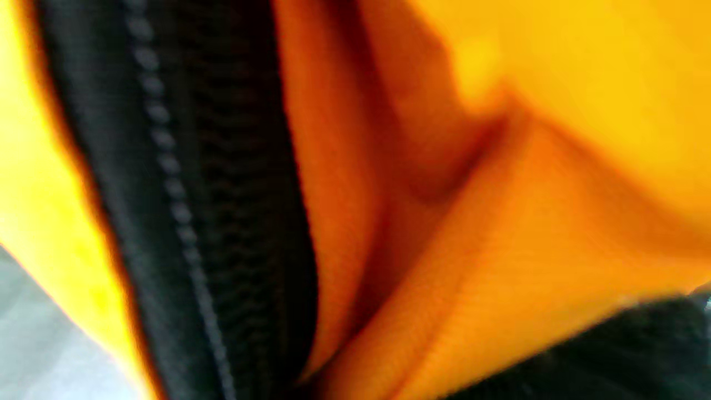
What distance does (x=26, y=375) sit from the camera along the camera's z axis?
397 mm

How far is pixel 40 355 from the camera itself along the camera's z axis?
1.330 ft

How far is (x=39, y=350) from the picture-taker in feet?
1.33
